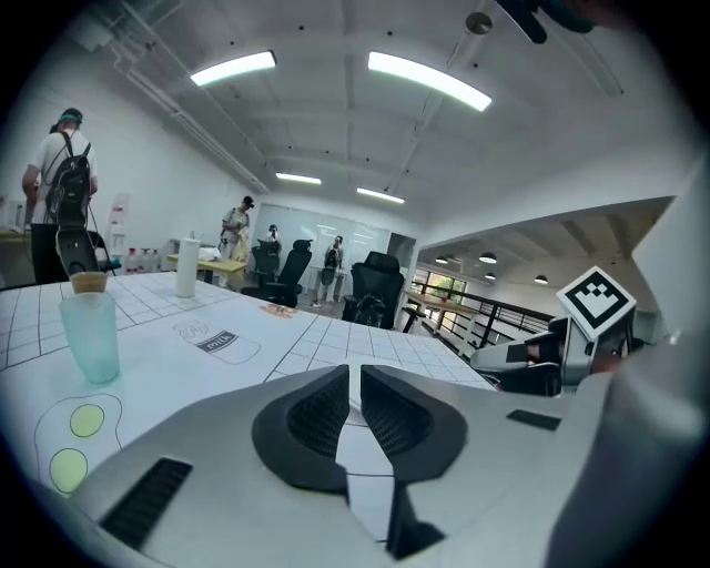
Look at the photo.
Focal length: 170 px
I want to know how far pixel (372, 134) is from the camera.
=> ~290.7 cm
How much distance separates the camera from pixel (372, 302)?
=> ~147.5 cm
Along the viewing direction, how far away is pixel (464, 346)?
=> ~230.2 cm
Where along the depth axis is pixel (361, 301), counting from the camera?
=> ~145.5 cm
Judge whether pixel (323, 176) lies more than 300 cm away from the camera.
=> yes
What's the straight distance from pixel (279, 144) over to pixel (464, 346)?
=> ~622.1 cm
